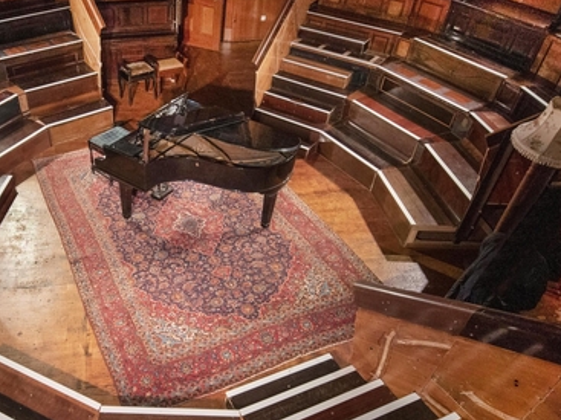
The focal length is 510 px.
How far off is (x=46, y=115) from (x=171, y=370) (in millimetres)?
3849

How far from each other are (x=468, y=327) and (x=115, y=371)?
2.36 m

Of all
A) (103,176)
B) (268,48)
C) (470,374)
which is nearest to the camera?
(470,374)

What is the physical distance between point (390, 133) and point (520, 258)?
257cm

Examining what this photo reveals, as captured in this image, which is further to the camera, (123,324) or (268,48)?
(268,48)

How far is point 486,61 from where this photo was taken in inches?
249

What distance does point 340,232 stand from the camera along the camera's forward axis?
17.6 feet

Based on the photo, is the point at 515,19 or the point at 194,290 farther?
the point at 515,19

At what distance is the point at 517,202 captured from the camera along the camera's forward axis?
14.8 ft

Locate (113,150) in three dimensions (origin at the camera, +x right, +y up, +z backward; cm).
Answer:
(-152, 54, -443)

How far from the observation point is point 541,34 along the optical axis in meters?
5.95

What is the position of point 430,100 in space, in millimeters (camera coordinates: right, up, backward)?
(1544, 1193, -6354)

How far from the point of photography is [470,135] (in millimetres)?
5937

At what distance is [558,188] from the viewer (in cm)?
474

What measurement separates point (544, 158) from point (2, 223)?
450cm

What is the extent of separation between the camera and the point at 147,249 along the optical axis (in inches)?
184

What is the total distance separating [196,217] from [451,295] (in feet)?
7.98

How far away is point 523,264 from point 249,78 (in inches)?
195

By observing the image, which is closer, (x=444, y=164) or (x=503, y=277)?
(x=503, y=277)

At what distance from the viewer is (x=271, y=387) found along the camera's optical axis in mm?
3543

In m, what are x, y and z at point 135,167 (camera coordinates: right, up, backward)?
(-1.32, 0.38, -4.40)

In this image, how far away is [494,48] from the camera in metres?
6.40

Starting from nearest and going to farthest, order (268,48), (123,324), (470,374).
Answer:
(470,374)
(123,324)
(268,48)
